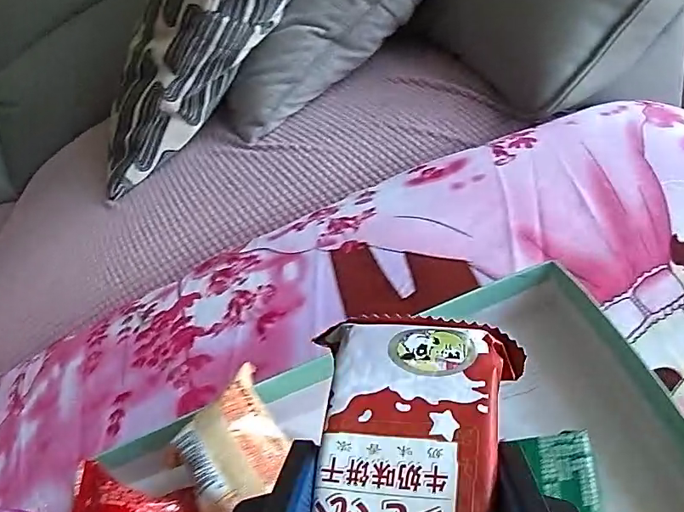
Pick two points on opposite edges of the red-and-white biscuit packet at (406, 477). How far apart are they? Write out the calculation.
True span: about 3.7 cm
Endpoints: (317, 471), (494, 483)
Apparent span = sqrt((494 - 317)^2 + (483 - 471)^2) = 177 px
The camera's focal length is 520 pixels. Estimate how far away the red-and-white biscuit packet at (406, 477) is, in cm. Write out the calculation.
Distance from the camera = focal length * true span / apparent span = 520 * 3.7 / 177 = 10.9 cm
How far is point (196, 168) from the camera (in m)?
0.468
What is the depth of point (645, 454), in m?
0.208
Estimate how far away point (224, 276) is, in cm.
36.4
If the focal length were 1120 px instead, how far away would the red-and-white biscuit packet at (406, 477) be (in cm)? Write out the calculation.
Distance from the camera = focal length * true span / apparent span = 1120 * 3.7 / 177 = 23.4 cm
